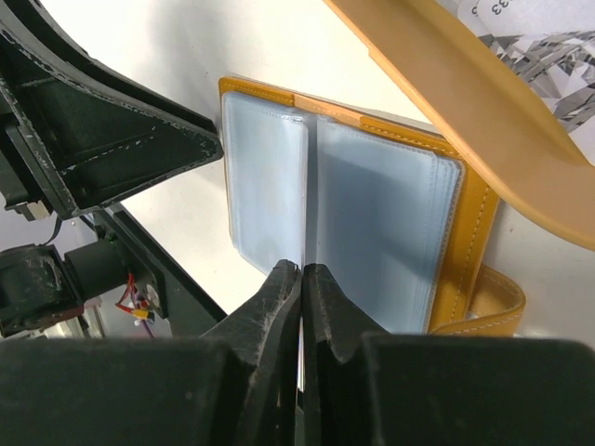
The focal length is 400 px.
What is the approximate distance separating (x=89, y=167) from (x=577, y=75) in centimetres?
20.4

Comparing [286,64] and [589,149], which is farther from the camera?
[286,64]

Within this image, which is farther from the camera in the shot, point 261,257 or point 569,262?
point 261,257

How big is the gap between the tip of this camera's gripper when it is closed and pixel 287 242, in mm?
58

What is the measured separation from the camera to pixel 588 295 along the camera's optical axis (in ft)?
0.39

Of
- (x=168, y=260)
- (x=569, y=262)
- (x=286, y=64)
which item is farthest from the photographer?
(x=168, y=260)

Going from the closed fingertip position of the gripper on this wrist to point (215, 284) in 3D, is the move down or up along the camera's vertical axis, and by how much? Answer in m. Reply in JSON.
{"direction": "down", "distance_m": 0.034}

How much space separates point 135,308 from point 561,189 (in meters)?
0.52

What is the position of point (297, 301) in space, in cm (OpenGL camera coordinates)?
(0.0, -2.2, -11.1)

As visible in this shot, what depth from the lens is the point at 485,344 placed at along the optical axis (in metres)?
0.03

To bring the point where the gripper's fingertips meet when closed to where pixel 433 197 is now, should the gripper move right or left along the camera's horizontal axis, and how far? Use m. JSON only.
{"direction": "right", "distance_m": 0.045}

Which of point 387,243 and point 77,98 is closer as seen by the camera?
point 387,243

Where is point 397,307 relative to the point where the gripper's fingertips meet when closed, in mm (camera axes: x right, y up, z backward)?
(40, -18, -17)

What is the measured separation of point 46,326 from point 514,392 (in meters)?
0.51

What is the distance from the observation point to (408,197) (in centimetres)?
14.6

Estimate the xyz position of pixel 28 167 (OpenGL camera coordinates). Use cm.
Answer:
(-12.7, 2.6, -19.1)

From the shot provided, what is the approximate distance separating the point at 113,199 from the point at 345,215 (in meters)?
0.12

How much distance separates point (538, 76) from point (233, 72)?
15.7cm

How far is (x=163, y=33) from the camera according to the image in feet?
0.85

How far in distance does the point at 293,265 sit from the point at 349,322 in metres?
0.06

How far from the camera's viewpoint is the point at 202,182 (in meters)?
0.29

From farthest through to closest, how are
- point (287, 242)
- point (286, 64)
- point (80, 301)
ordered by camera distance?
point (80, 301)
point (287, 242)
point (286, 64)

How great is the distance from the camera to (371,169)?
156 mm

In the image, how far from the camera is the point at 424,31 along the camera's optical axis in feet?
0.36

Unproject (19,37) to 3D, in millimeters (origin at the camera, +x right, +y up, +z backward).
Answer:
(-112, 75, -162)

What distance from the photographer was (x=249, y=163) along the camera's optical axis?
8.33 inches

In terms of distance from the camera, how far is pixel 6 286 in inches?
15.94
